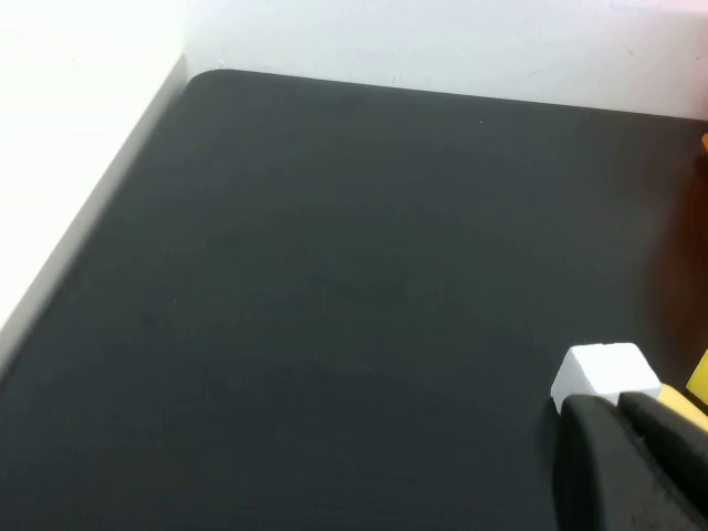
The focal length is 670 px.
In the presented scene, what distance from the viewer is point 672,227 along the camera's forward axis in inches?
17.21

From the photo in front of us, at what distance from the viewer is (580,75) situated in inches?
21.28

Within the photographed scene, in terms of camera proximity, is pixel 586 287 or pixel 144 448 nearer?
pixel 144 448

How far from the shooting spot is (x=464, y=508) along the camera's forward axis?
265mm

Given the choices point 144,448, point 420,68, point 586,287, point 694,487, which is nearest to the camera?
point 694,487

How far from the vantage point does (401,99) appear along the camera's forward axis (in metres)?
0.52

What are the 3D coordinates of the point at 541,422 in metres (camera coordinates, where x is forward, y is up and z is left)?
(0.302, -0.063, -0.086)

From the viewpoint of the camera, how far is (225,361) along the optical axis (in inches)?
12.07

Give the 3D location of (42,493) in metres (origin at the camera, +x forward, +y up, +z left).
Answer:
(0.250, -0.079, 0.114)

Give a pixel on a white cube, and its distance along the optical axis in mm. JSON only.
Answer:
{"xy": [603, 371], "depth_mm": 290}

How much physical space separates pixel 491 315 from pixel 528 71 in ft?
0.90

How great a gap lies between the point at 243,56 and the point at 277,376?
32.9 centimetres

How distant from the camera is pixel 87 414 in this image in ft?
0.91

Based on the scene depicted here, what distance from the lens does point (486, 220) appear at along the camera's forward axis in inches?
16.36

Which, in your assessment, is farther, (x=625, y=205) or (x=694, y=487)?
(x=625, y=205)

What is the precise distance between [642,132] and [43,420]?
47.4 cm

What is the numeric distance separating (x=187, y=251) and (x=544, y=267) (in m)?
0.20

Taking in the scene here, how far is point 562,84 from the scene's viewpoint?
0.55m
